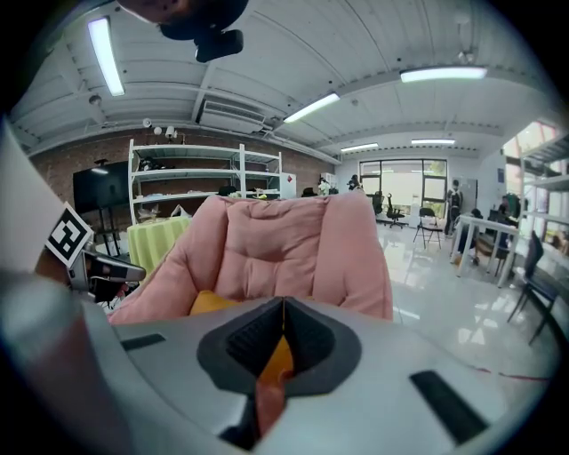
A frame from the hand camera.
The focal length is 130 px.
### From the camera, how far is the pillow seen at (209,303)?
~0.34 meters

